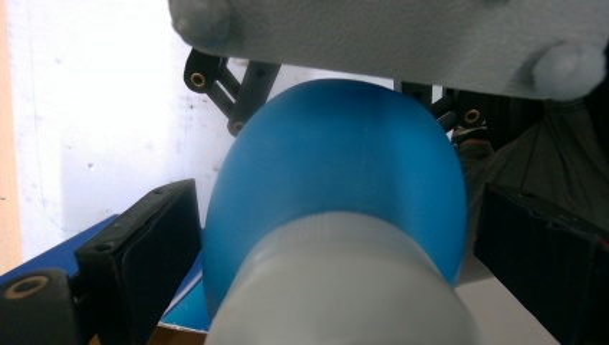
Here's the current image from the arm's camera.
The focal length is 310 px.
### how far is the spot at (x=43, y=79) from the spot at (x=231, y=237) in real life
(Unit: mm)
408 mm.

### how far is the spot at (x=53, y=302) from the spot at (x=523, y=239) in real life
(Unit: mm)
116 mm.

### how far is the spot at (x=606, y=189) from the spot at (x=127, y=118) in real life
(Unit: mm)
587 mm.

